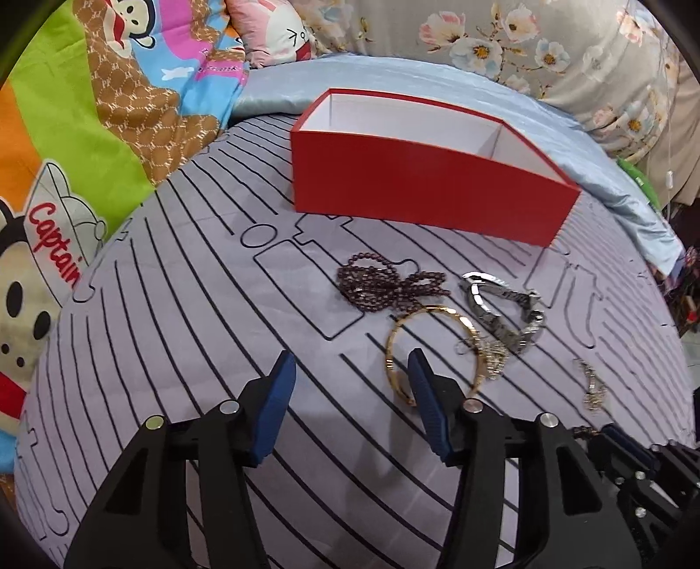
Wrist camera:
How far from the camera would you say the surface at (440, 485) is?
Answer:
91mm
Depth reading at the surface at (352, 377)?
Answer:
123mm
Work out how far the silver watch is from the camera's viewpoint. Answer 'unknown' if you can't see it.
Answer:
154mm
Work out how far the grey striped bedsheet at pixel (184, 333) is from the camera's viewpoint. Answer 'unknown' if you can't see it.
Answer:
127mm
